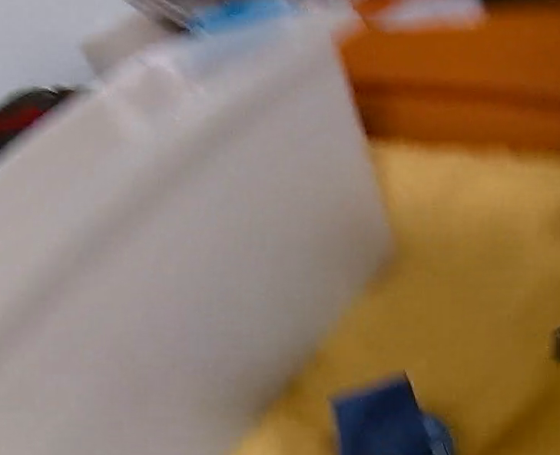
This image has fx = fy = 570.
the surface at column 526, row 377 distance to camera:
20 cm
camera depth of the surface at column 438, row 117:
37 cm
the surface at column 341, row 100 depth estimate:
25 cm
estimated depth of the surface at column 280, row 315:
24 cm
the surface at column 5, row 19 depth value:
59 cm
the surface at column 541, row 407 camera distance:
19 cm
viewer distance to the surface at column 117, row 433:
19 cm
